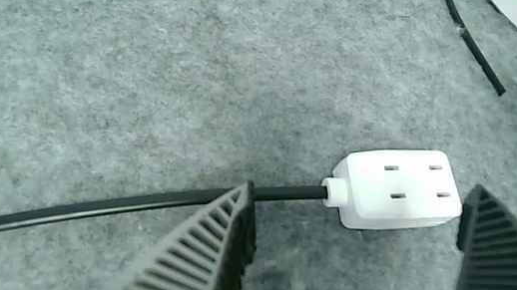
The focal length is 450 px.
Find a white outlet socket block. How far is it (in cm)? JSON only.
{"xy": [380, 188], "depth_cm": 17.7}
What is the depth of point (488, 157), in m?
0.226
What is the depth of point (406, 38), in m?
0.249
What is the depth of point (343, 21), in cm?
24.1
